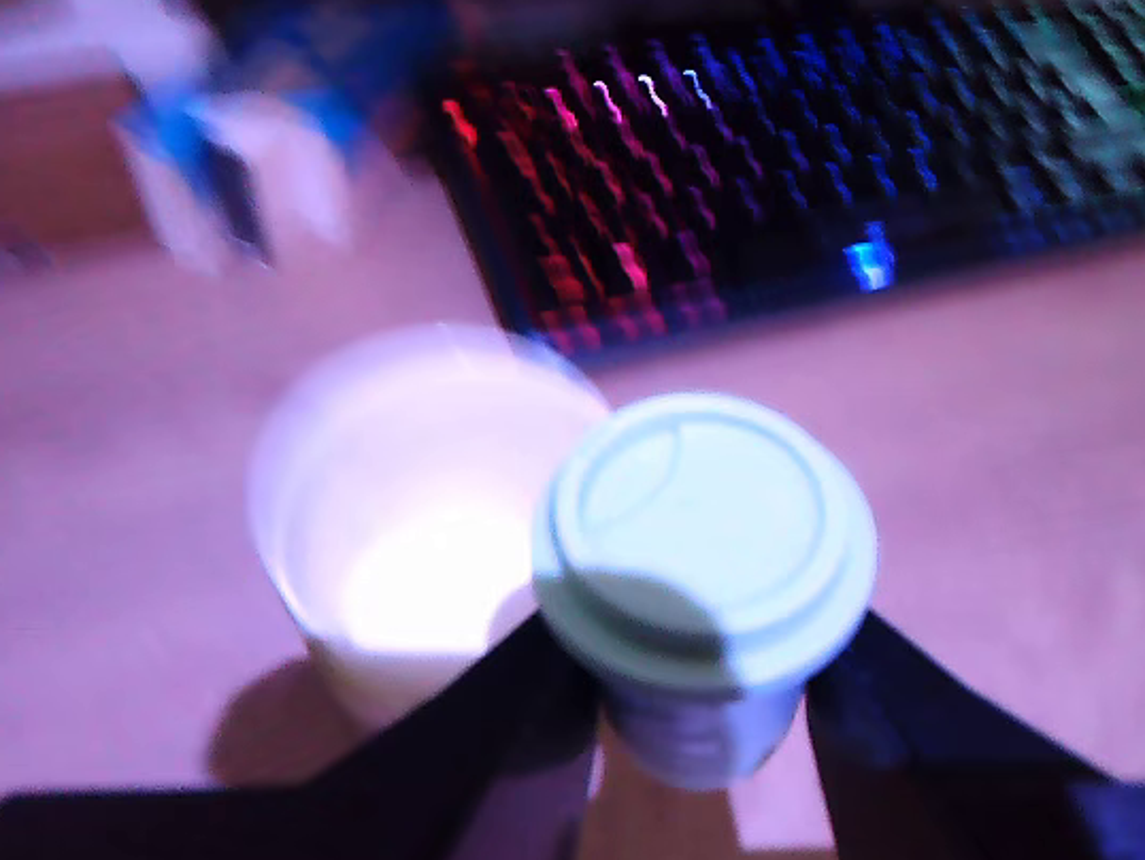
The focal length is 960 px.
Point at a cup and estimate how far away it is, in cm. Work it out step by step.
Location: (705, 543)
Edges: (554, 482), (820, 666)
Apparent size = √((820 − 554)² + (666 − 482)²) = 323 px
Actual size ≈ 3.4 cm
Depth = focal length × actual size ÷ apparent size = 960 × 3.4 ÷ 323 = 10.1 cm
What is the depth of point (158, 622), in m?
0.26
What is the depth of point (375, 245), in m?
0.36
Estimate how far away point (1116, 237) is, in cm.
39.7
